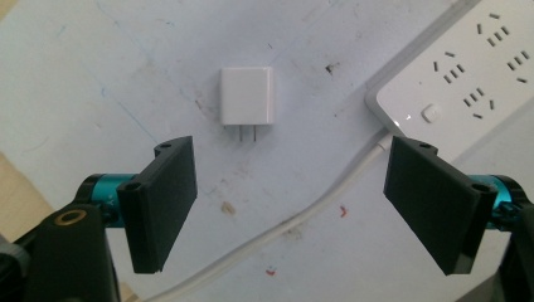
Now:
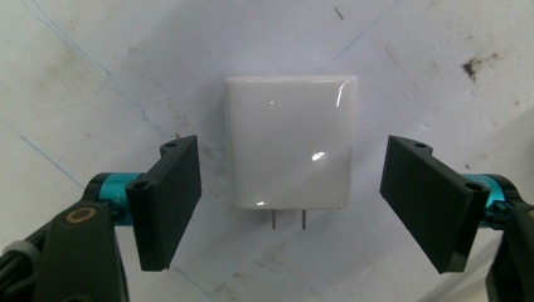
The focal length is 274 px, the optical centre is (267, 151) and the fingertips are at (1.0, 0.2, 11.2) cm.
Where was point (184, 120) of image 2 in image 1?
[200, 93]
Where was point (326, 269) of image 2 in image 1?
[271, 175]
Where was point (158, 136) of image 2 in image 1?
[186, 102]
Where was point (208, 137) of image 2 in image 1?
[210, 101]
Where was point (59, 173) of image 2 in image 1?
[134, 122]
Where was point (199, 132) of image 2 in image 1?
[207, 99]
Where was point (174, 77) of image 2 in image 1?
[196, 73]
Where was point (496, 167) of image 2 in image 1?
[348, 116]
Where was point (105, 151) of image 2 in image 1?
[159, 109]
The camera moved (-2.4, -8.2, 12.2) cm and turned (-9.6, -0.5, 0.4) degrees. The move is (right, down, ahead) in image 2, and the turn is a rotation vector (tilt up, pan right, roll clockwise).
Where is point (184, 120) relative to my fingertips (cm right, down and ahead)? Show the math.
Match in image 1: (200, 93)
Lens distortion: small
Without the rotation = (200, 93) rotated by (9.6, 0.5, -0.4) degrees = (199, 43)
Shift in y = 43 - 120 = -77 px
Pixels from centre = 43 - 151 = -108 px
Depth = (focal length × move down - pixels from centre × move ahead) / shift = (274 × (-8.2) - (-108) × 12.2) / (-77) = (-2246.8 - (-1317.6)) / (-77) = -929.2 / (-77) = 12.1 cm
Right of the camera = (x - centre x) × depth / focal length = (184 - 267) × 12.1 / 274 = -3.7 cm
Down from the camera = (y - centre y) × depth / focal length = (120 - 151) × 12.1 / 274 = -1.4 cm
Offset = (right, down, depth) - fingertips = (-3.7, -1.4, 12.1) - (1.0, 0.2, 11.2) = (-4.7, -1.6, 0.9) cm
Is that point where the fingertips would close? maybe
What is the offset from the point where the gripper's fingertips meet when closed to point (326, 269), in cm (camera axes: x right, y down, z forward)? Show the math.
Match in image 1: (271, 175)
Lens distortion: small
Without the rotation = (271, 175) rotated by (9.6, 0.5, -0.4) degrees = (273, 129)
Shift in y = 129 - 269 = -140 px
Pixels from centre = 129 - 151 = -22 px
Depth = (focal length × move down - pixels from centre × move ahead) / shift = (274 × (-8.2) - (-22) × 12.2) / (-140) = (-2246.8 - (-268.4)) / (-140) = -1978.4 / (-140) = 14.1 cm
Right of the camera = (x - centre x) × depth / focal length = (326 - 267) × 14.1 / 274 = 3.0 cm
Down from the camera = (y - centre y) × depth / focal length = (269 - 151) × 14.1 / 274 = 6.1 cm
Offset = (right, down, depth) - fingertips = (3.0, 6.1, 14.1) - (1.0, 0.2, 11.2) = (2.0, 5.9, 2.9) cm
Is that point where the fingertips would close? no
